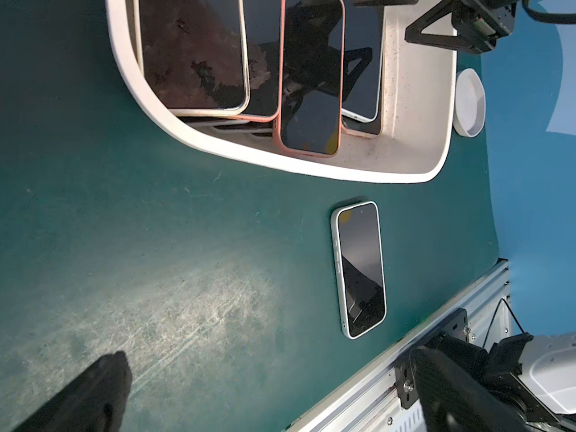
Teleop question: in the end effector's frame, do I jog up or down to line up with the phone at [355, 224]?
down
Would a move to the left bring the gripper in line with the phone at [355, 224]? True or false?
False.
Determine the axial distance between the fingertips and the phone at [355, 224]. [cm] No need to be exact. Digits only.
24
